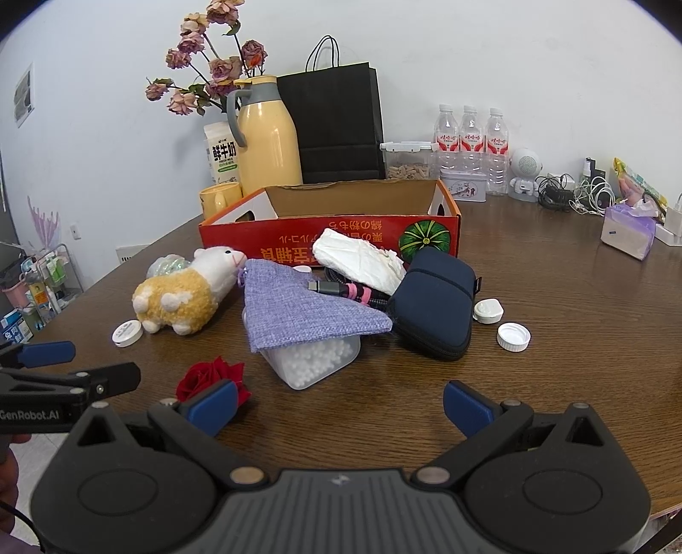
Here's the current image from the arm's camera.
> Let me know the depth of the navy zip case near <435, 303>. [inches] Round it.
It's 10 in away.
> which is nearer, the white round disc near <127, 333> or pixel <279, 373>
Pretty sure it's pixel <279, 373>.
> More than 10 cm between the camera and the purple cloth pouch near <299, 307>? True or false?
True.
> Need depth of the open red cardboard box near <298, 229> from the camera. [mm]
Its depth is about 357 mm.
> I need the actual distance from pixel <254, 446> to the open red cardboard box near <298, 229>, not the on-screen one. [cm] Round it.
About 25 cm, straight-line.
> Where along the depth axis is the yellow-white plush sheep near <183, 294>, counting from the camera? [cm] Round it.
Estimated at 27 cm.
